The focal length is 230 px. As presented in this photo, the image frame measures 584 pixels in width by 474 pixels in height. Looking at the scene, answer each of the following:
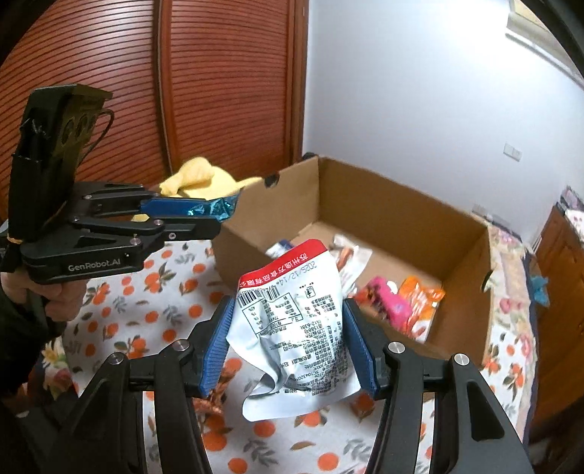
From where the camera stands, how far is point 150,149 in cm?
68.3

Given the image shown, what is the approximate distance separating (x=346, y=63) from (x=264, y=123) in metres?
1.244

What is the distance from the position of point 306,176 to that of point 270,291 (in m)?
0.291

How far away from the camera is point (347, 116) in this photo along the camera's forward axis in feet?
6.142

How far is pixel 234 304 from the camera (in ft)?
0.352

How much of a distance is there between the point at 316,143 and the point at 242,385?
7.590 ft

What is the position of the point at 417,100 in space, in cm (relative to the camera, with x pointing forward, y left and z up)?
(141.8, -100.6, 109.2)

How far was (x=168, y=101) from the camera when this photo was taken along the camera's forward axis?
0.611 meters

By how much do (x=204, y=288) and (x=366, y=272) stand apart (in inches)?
9.39

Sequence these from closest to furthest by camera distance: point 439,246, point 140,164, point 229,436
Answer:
1. point 229,436
2. point 439,246
3. point 140,164

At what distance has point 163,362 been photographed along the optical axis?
6.0cm

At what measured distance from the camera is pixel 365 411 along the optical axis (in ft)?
0.597

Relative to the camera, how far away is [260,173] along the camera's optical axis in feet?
3.863

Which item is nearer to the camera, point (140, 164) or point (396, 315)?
point (396, 315)

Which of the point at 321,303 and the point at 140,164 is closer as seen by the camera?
the point at 321,303

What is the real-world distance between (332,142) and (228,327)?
7.436ft

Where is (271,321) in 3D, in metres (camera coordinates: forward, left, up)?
(0.100, 0.009, -0.038)

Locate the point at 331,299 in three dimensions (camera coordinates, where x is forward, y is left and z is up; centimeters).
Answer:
(10.2, -1.8, -2.8)

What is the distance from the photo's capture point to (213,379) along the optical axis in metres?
0.068

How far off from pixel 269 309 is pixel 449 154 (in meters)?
2.030

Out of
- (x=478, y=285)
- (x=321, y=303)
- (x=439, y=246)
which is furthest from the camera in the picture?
(x=439, y=246)

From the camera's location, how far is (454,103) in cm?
124.0
